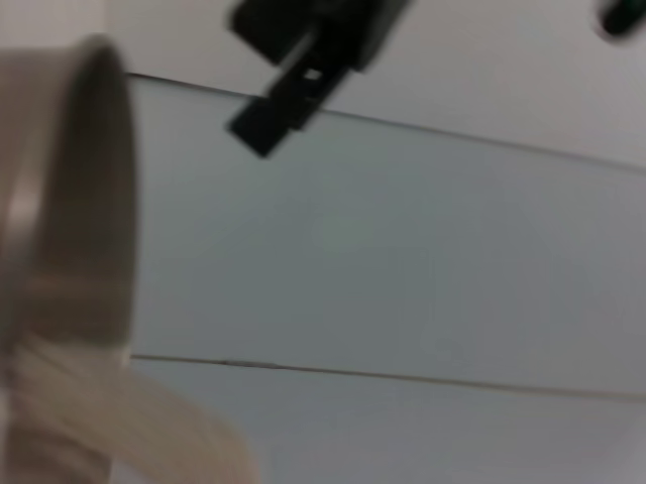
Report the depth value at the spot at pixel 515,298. ~66.5 centimetres
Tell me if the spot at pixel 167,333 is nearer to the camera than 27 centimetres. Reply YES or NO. NO
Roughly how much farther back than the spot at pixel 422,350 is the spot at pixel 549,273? ~10.4 centimetres
